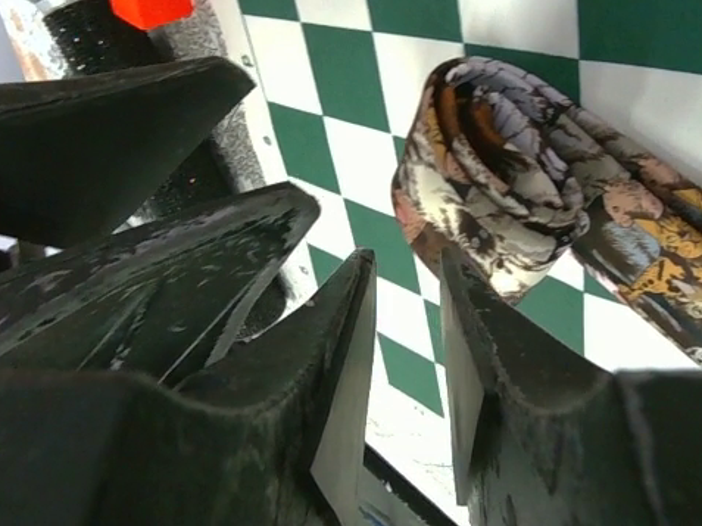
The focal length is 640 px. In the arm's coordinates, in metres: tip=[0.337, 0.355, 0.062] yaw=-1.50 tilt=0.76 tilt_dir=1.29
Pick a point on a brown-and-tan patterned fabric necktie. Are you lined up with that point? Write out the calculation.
Brown-and-tan patterned fabric necktie: at (523, 181)
Where the gripper would land if lowered vertically: (460, 218)
Error right in the image ≈ 0.012 m
Error up in the image ≈ 0.014 m
Image right, in the arm's axes = (cos(yaw), sin(yaw)) = (cos(-1.50), sin(-1.50)) = (0.071, -0.997)
Image up, in the arm's axes = (-sin(yaw), cos(yaw)) = (0.997, 0.071)
Move = error right × image right + error up × image up = 0.012 × (0.071, -0.997) + 0.014 × (0.997, 0.071) = (0.015, -0.011) m
Goal = tip + move = (0.337, 0.355) + (0.015, -0.011) = (0.352, 0.344) m
Length of the move = √(0.015² + (-0.011)²) = 0.019 m
Lined up (within 0.02 m)? 0.019 < 0.02, so yes
